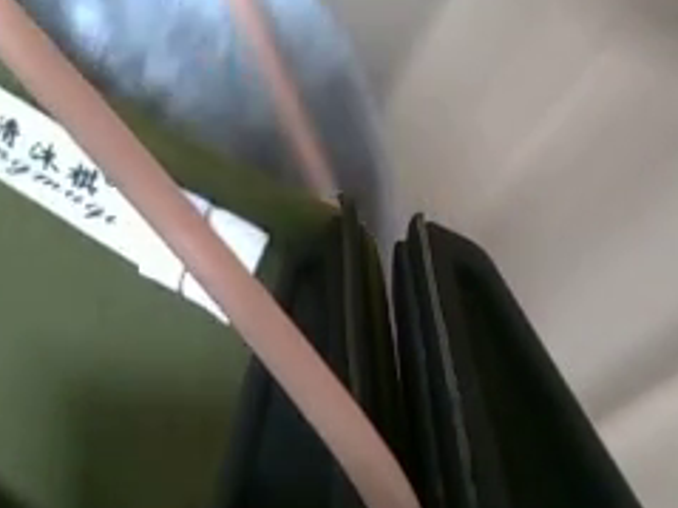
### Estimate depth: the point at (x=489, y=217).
51.2 cm

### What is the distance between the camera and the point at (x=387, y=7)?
42.6 cm

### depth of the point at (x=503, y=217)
50.9 cm

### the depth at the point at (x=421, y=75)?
45.2 cm

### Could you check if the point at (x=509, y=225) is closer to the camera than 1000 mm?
yes

